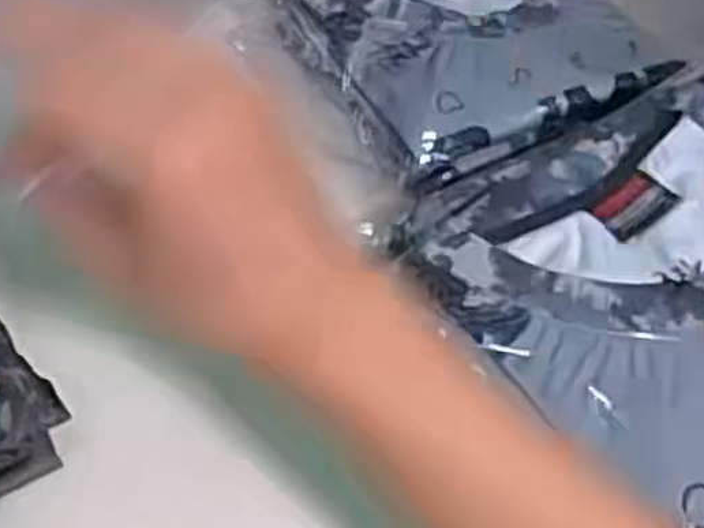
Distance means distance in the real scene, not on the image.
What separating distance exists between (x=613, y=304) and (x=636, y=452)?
0.066 meters

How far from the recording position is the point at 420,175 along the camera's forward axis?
0.525 meters

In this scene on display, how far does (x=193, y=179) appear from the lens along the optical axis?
27.7 cm

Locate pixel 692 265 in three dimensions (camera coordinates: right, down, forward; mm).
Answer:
(157, -1, 461)

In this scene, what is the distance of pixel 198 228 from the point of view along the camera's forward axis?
0.281 m

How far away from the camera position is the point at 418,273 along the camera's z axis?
45.6 centimetres

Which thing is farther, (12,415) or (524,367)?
(524,367)

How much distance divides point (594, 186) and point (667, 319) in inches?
3.25

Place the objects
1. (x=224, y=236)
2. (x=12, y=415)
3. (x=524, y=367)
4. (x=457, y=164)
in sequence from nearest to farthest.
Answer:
(x=224, y=236) → (x=12, y=415) → (x=524, y=367) → (x=457, y=164)

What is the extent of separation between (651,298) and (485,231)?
80 millimetres

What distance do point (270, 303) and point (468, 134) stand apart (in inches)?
10.87

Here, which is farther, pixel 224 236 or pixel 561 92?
pixel 561 92

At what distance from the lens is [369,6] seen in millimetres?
579

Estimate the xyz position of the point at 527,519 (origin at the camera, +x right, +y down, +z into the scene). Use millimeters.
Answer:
(57, 85, 334)

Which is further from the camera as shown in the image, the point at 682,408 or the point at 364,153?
the point at 364,153

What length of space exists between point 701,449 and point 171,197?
26.0cm

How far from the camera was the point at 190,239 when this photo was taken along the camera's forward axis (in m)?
0.282

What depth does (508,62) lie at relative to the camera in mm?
562

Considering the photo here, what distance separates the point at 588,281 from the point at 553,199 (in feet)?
0.171

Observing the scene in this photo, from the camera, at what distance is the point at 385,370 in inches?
12.68

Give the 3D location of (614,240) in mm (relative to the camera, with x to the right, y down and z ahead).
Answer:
(124, -13, 469)

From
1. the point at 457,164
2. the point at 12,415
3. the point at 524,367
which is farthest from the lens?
the point at 457,164

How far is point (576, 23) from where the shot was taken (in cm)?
60.6
